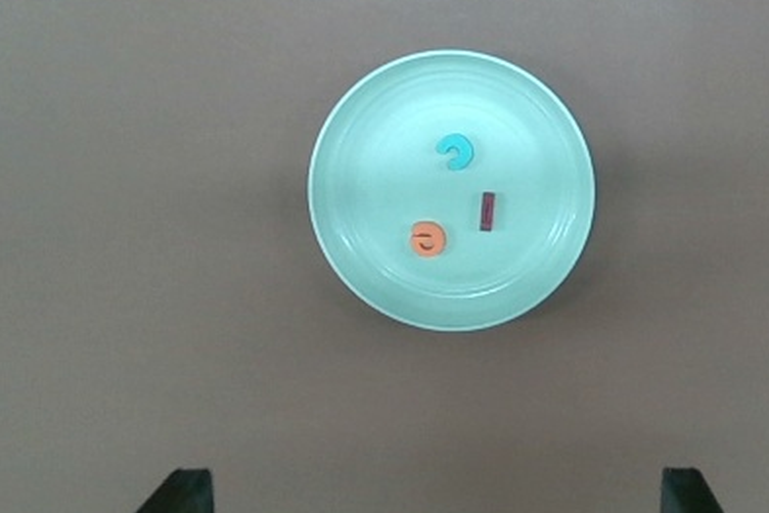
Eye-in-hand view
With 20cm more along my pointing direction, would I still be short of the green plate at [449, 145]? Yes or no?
Yes

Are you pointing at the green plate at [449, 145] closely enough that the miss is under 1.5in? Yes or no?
No

